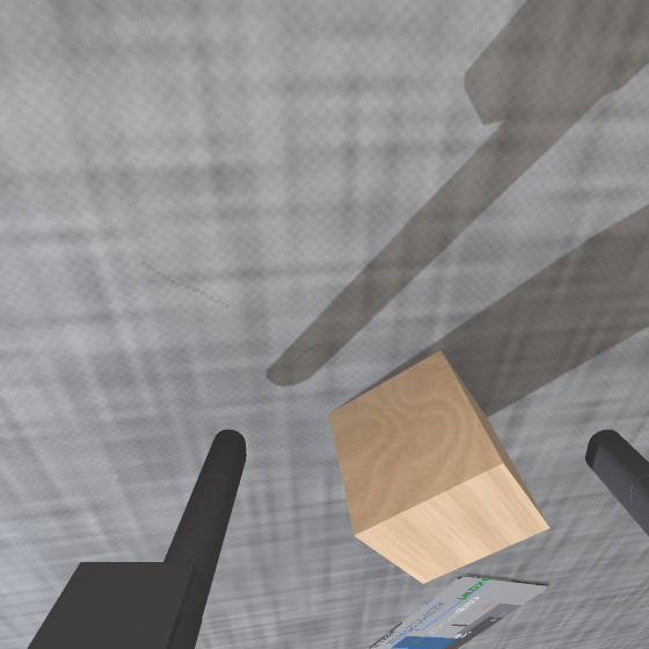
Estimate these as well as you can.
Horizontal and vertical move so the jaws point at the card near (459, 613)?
41 millimetres to the right / 137 millimetres down
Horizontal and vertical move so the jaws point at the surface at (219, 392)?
46 millimetres to the left / 11 millimetres up
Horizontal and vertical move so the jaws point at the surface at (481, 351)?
18 millimetres to the right / 18 millimetres up
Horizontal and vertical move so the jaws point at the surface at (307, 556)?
27 millimetres to the left / 69 millimetres down
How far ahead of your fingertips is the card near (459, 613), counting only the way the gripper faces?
63 millimetres
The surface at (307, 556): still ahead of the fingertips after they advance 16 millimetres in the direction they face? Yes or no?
yes
